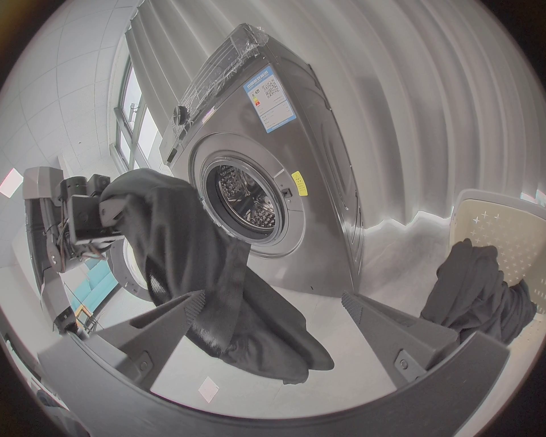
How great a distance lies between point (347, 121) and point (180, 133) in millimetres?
605

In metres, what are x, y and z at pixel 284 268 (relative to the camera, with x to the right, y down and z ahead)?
(0.040, 0.187, 0.535)

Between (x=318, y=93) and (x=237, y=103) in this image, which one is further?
(x=318, y=93)

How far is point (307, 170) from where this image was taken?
0.275 m

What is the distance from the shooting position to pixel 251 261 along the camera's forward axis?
0.637 metres

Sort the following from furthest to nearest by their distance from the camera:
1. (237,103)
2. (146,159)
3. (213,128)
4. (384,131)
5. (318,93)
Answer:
(146,159) → (384,131) → (318,93) → (213,128) → (237,103)

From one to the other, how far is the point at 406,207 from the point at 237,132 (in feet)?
2.490

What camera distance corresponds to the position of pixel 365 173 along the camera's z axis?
0.579m

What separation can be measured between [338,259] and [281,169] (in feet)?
0.906

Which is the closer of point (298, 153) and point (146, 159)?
point (298, 153)

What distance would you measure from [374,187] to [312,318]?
24.93 inches

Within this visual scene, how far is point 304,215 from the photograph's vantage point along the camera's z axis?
344 millimetres

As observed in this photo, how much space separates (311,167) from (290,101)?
0.126 m

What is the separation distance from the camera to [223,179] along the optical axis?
549 millimetres

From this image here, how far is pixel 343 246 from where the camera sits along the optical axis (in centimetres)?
34.2

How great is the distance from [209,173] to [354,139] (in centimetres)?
57.5

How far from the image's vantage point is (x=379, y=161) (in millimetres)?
558

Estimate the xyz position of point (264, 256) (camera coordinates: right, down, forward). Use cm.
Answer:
(-3.7, 14.6, 56.0)

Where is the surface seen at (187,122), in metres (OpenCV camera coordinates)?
(-0.236, -0.264, 0.325)

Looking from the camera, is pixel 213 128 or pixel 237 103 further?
pixel 213 128

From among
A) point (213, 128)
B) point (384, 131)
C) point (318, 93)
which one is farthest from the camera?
point (384, 131)

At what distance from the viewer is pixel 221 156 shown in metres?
0.366

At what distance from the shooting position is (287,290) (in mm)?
647
